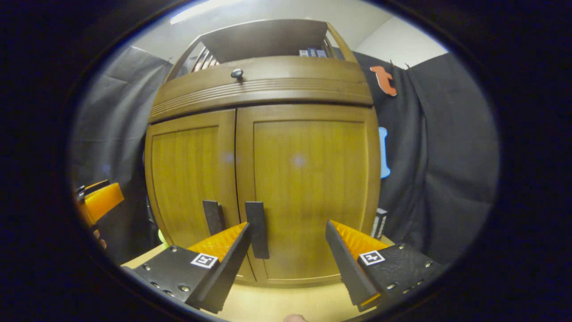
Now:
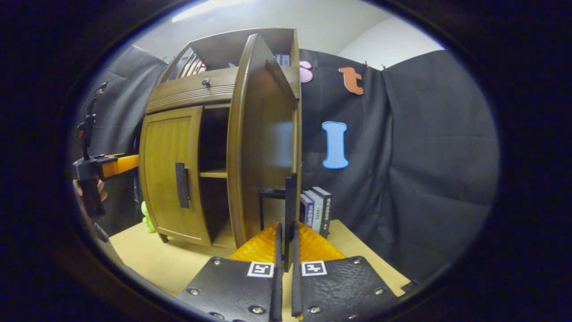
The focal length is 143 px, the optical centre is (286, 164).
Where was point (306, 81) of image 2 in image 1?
hidden
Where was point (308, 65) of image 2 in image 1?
hidden
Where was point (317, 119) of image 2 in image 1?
hidden
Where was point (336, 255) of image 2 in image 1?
on the gripper
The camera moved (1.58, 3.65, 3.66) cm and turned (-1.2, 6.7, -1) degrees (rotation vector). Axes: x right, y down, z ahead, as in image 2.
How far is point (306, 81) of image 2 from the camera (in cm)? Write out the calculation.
Same point in image 1: hidden, so can't triangulate
Depth by eye ~ 80.7 cm
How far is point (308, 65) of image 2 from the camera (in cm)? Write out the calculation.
Same point in image 1: hidden, so can't triangulate
Depth by eye ~ 80.5 cm
